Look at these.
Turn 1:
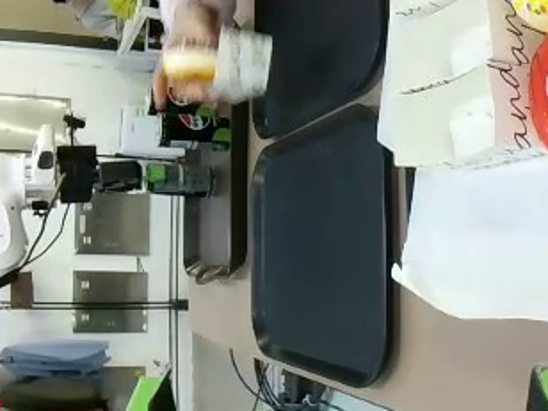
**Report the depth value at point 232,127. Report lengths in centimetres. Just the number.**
86.8

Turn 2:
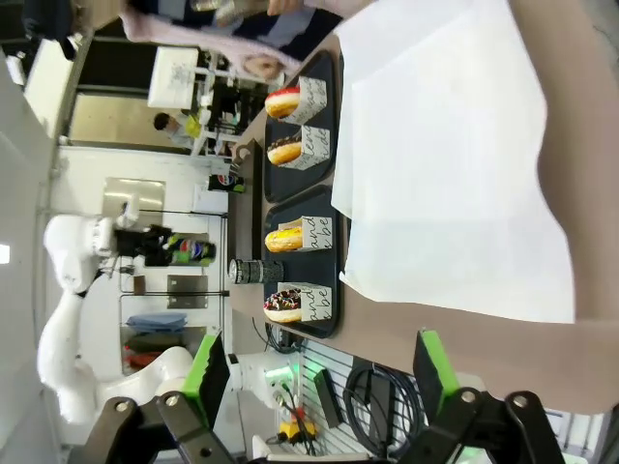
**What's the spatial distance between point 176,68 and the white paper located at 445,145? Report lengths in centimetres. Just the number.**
251.5

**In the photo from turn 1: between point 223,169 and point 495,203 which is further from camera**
point 223,169

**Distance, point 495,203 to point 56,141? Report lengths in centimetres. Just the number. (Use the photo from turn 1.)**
71.0

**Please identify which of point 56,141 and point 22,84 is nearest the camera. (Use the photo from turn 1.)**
point 56,141

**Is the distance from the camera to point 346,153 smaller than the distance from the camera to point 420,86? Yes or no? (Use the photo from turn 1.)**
No

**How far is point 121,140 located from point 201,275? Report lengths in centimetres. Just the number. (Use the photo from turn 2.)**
172.7

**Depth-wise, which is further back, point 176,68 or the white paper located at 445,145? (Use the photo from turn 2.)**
point 176,68

